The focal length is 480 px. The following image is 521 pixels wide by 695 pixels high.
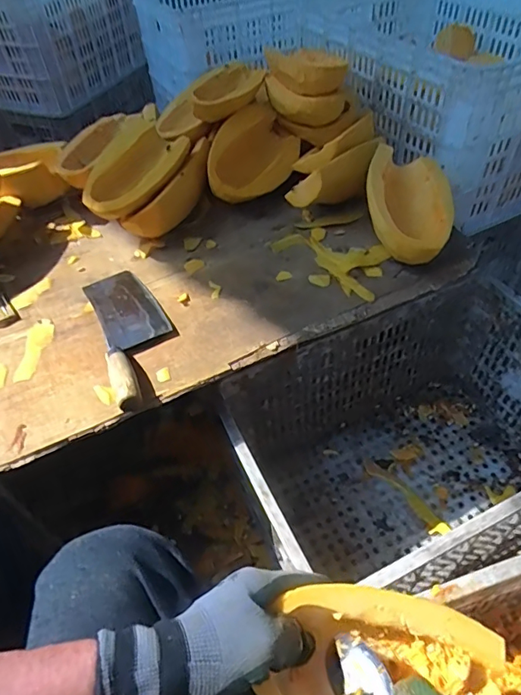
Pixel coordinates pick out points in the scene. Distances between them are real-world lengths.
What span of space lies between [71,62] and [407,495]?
115.0cm

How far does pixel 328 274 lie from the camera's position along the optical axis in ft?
2.215

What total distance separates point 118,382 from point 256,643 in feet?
1.092

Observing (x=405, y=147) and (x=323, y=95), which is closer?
(x=323, y=95)

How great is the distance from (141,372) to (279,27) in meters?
0.725

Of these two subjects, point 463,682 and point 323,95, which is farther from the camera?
point 323,95

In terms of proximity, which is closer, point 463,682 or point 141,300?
point 463,682

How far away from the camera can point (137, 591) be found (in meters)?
0.341

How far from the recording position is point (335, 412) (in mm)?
866

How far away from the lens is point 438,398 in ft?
3.023

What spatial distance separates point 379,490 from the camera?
2.668ft

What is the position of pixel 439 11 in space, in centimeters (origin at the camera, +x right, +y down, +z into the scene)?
(33.7, -63.2, 89.7)

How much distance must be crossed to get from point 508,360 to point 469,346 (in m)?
0.075

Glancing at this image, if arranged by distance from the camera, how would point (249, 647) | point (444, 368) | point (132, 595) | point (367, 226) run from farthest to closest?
point (444, 368), point (367, 226), point (132, 595), point (249, 647)

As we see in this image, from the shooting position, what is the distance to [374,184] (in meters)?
0.669

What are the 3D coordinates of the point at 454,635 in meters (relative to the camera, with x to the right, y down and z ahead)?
(0.142, 0.211, 0.349)

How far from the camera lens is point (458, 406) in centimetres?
90.3

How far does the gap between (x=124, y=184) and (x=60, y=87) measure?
0.602m

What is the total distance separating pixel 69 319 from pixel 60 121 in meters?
0.747

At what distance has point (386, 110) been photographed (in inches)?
30.95

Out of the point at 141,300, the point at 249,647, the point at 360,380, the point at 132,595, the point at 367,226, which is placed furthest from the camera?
the point at 360,380

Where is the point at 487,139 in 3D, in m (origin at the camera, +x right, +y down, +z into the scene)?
(0.338, -0.308, 0.707)

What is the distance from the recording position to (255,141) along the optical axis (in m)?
0.779
